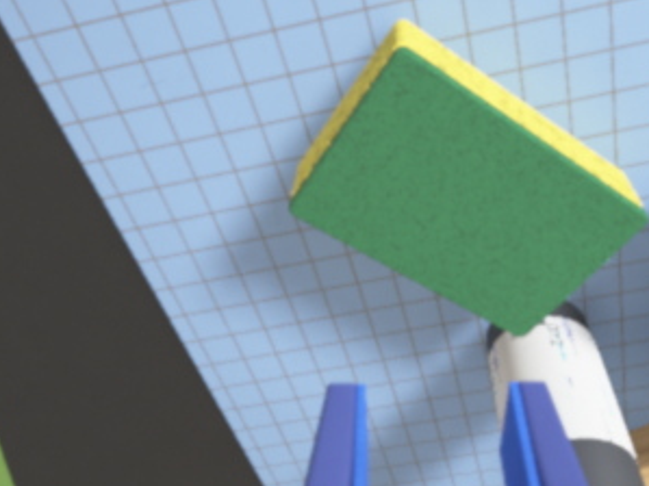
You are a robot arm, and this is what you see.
**How far apart are the sponge at (x=463, y=185) and the bottle at (x=587, y=426) in real space, point to point in centimetres?**
Around 10.2 cm, point to point.

**The bottle at (x=587, y=426) is how far from the camera in centimetres?**
The depth is 24.0 cm.

**Find the depth of the sponge at (x=463, y=185). Give it in centimetres.**
Its depth is about 23.4 cm.

**How much distance separates the camera from the spot at pixel (x=100, y=448) in centimetres?**
The depth is 39.0 cm.

**Range to the spot at pixel (x=18, y=220) in centimetres?**
About 30.3 cm.

